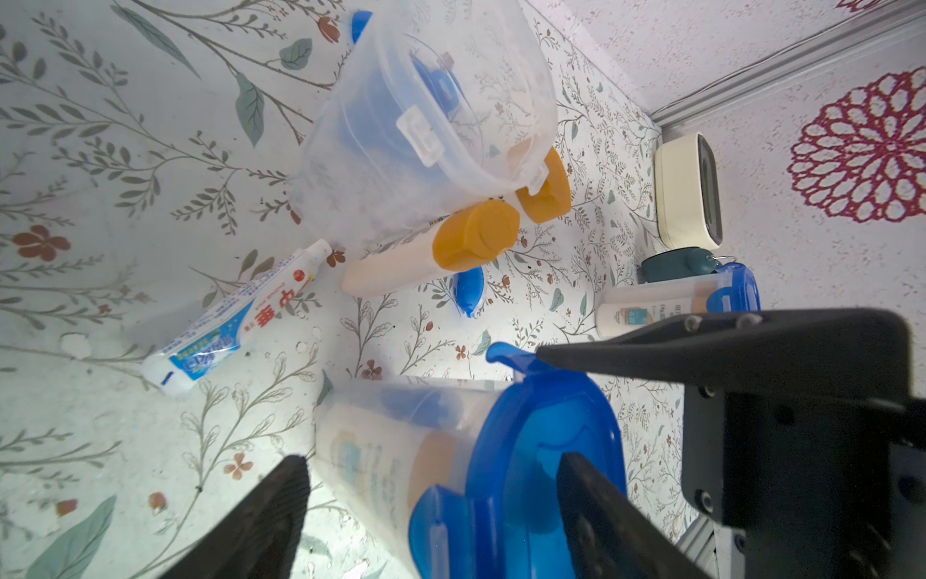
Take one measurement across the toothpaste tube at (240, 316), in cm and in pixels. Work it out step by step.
Actual size ≈ 2.4 cm
Endpoints: (226, 298), (253, 333)
Size in pixels = √((253 - 226)² + (333 - 298)²) = 44 px
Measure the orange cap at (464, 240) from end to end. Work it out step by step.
Actual size ≈ 4.0 cm
Endpoints: (433, 253), (519, 218)
Size in pixels = √((519 - 433)² + (253 - 218)²) = 93 px
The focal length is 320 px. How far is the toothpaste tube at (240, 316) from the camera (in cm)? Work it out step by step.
Depth = focal length · actual size / size in pixels = 320 · 2.4 / 44 = 17.5 cm
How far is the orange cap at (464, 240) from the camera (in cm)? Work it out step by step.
Depth = focal length · actual size / size in pixels = 320 · 4.0 / 93 = 13.8 cm
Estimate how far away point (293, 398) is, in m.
0.190
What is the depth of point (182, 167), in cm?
16.9
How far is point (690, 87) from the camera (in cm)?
63.5
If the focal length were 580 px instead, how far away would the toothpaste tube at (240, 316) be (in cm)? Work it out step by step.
Depth = focal length · actual size / size in pixels = 580 · 2.4 / 44 = 31.6 cm
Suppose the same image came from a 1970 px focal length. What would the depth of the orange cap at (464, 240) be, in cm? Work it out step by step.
Depth = focal length · actual size / size in pixels = 1970 · 4.0 / 93 = 84.7 cm
